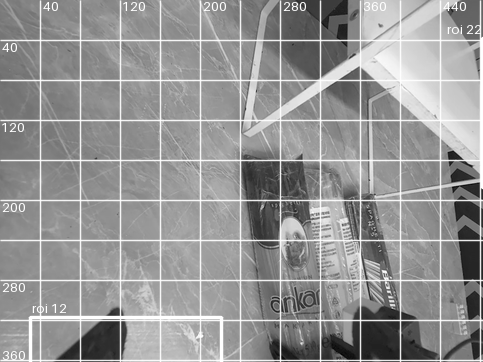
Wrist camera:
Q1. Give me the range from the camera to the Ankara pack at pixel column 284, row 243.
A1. 27.3 centimetres

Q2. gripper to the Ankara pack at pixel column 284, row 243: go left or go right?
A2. right

